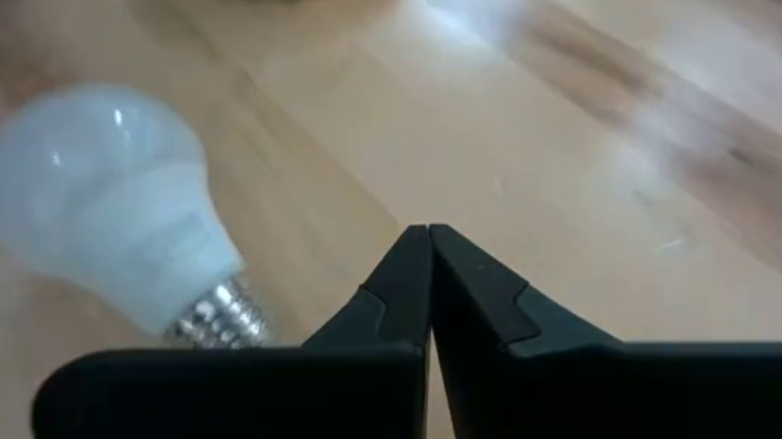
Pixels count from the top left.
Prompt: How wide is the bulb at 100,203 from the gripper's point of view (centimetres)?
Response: 5.1

